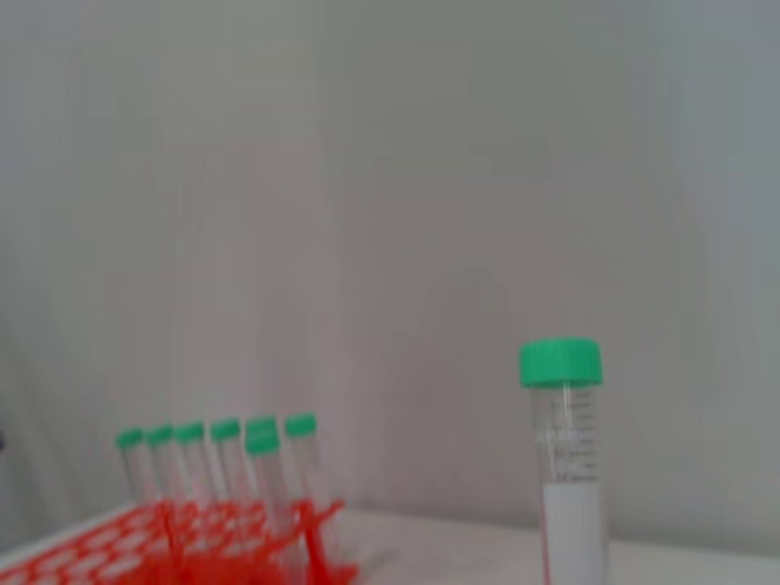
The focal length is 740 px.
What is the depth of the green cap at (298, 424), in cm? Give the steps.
Physical size ~ 1.9 cm
Edges: (285, 424), (316, 424)
Size in the image = 316 - 285 = 31 px
Depth = focal length * physical size / size in the image = 740 * 1.9 / 31 = 45.4 cm
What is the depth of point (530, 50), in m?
0.43
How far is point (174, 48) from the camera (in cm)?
61.8
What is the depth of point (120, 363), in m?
0.73
